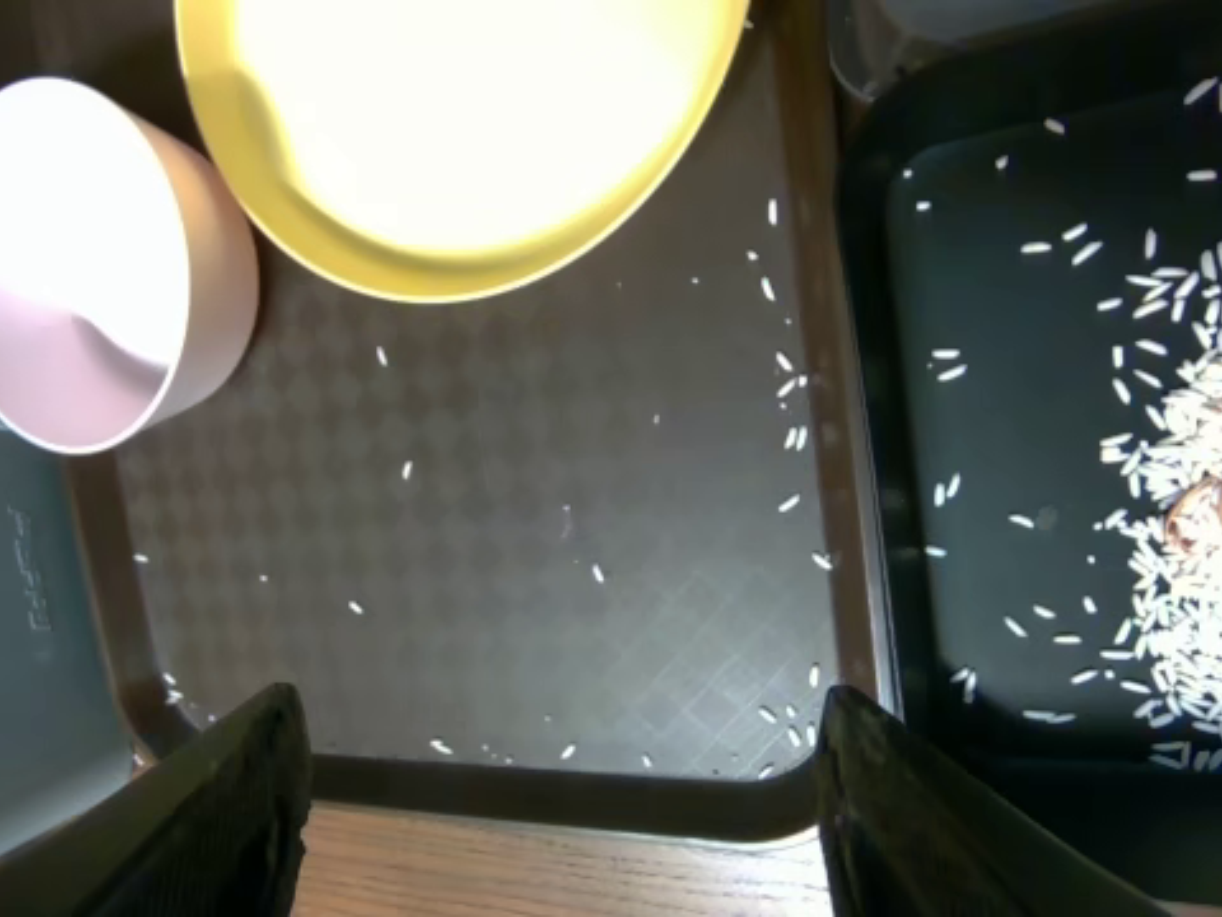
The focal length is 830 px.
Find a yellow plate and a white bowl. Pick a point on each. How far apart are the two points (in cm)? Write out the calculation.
Yellow plate: pixel (444, 136), depth ≈ 25.5 cm
White bowl: pixel (92, 243), depth ≈ 31.6 cm
Gap in the image plane ≈ 14.4 cm
Depth gap = 31.6 - 25.5 = 6.1 cm
Straight-line distance = sqrt(gap in the image plane^2 + depth gap^2) = sqrt(14.4^2 + 6.1^2) = 15.6 cm
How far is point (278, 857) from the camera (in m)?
0.094
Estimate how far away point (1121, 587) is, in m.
0.206
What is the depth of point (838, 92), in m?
0.207
